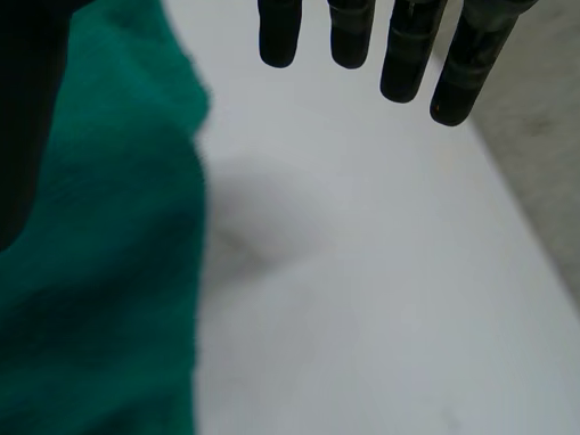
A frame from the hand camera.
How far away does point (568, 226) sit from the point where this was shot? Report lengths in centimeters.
62.2 cm.
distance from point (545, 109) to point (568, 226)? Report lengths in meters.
0.158 m.
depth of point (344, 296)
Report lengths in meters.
0.329 m.
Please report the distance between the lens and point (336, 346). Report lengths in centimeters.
30.3 cm.
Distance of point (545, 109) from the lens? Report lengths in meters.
0.613 m.
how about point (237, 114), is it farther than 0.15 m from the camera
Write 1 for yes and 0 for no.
1
